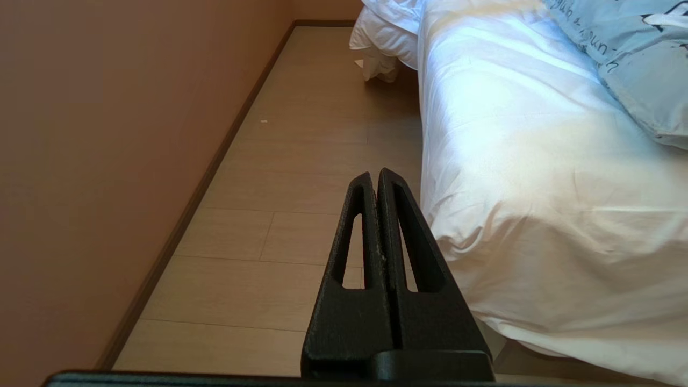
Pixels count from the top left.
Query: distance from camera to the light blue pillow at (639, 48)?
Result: 44.8 cm
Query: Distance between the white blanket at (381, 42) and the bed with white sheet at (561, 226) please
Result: 103.3 cm
